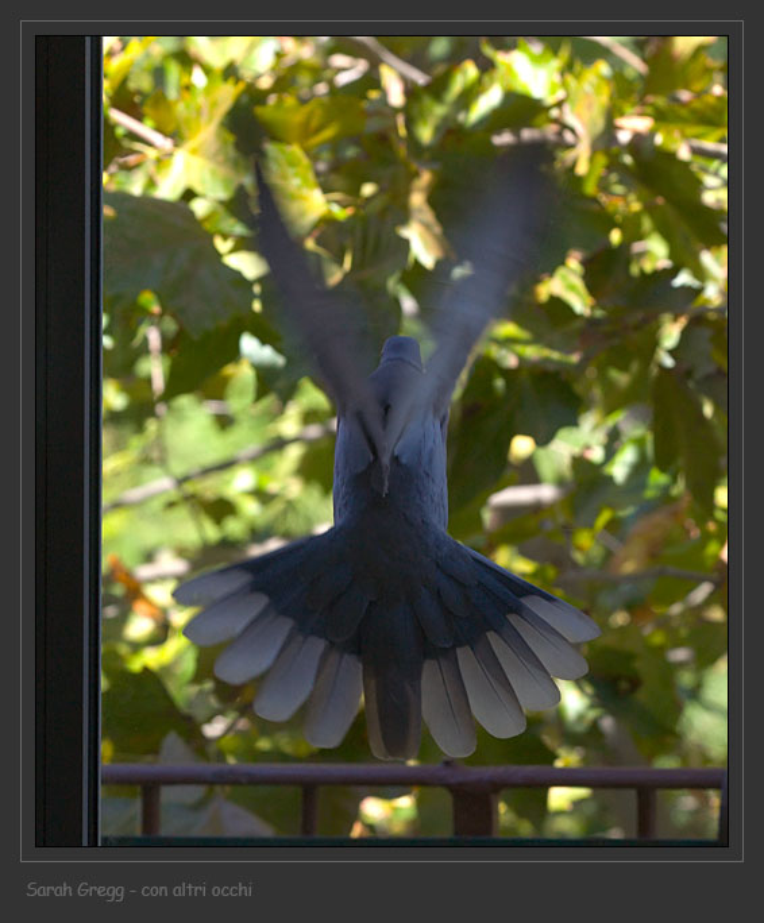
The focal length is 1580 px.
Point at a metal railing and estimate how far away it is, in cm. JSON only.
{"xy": [447, 773], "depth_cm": 94.9}
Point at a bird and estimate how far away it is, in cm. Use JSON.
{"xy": [396, 529], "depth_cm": 89.4}
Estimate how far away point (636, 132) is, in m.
1.106
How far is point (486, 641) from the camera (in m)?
0.932
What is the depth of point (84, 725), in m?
0.845
